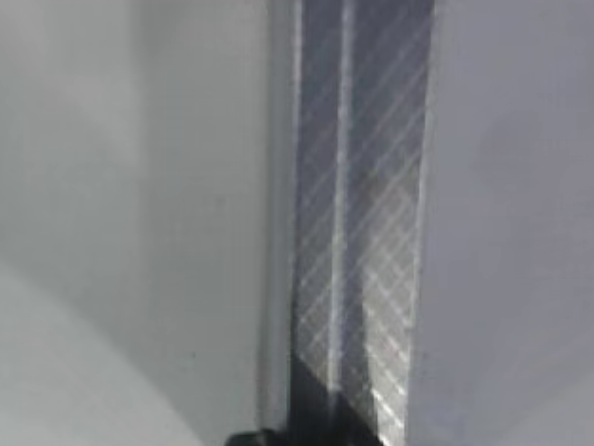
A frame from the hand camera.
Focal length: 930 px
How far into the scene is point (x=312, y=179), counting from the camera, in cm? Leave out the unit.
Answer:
10.5
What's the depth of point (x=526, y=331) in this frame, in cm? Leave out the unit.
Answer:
11.5
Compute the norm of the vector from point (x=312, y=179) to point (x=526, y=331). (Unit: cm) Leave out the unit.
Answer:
3.4
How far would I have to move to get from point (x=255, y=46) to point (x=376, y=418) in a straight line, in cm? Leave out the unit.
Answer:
4.8
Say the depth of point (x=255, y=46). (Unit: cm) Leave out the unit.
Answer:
10.5
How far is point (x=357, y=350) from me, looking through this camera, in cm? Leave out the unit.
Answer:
11.3
